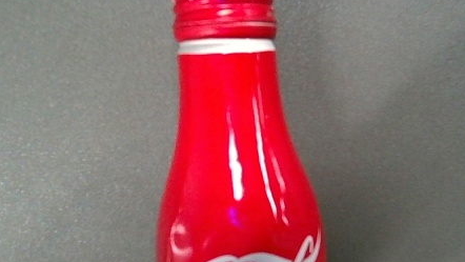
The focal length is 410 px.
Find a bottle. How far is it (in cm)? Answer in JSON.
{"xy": [242, 249], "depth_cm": 9.5}
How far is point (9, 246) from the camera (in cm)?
14.7
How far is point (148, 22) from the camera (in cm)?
13.3
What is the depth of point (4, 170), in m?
0.141
